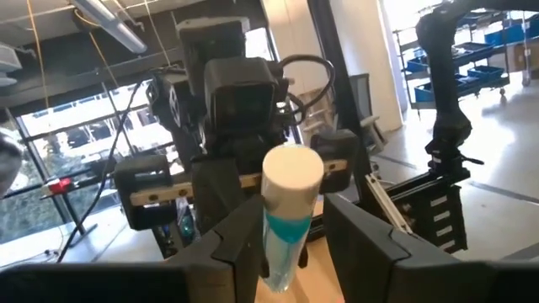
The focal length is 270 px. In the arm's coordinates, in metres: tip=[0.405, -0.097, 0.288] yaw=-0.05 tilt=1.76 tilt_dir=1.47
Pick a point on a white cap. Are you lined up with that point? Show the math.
White cap: at (292, 165)
Spot straight below the gripper: (296, 201)
Offset right in the image ≈ 0.002 m
Offset up in the image ≈ -0.008 m (measured in the arm's xy plane; from this camera angle, the point appears above the landing spot)
Image right, in the arm's axes = (cos(yaw), sin(yaw)) = (cos(-0.05), sin(-0.05)) = (0.999, -0.050)
Image up, in the arm's axes = (-sin(yaw), cos(yaw)) = (0.050, 0.999)
Move = offset right × image right + offset up × image up = 0.002 × (0.999, -0.050) + (-0.008) × (0.050, 0.999) = (0.002, -0.008) m
New position = tip + move = (0.405, -0.097) + (0.002, -0.008) = (0.407, -0.105) m
Distance to move = √(0.002² + (-0.008)²) = 0.008 m
Lined up (within 0.02 m)? 0.008 < 0.02, so yes
